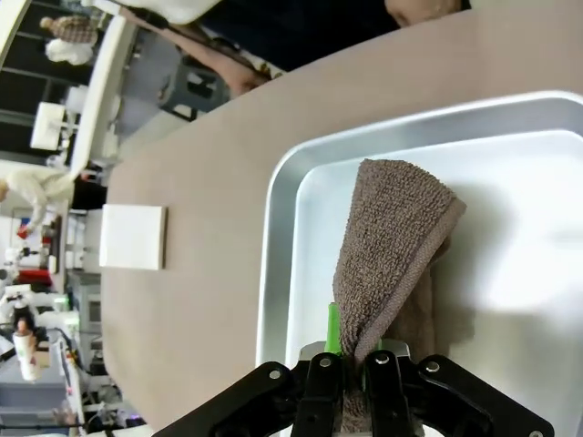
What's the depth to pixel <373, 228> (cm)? Maybe 11.5 centimetres.
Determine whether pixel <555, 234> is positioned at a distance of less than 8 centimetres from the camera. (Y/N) N
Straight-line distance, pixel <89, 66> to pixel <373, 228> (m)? Straight line: 5.809 metres.
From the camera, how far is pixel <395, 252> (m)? About 0.108 metres.
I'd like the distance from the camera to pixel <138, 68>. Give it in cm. Pixel <138, 68> sits about 365.9 centimetres away.
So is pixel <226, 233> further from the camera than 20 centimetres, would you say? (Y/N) Y
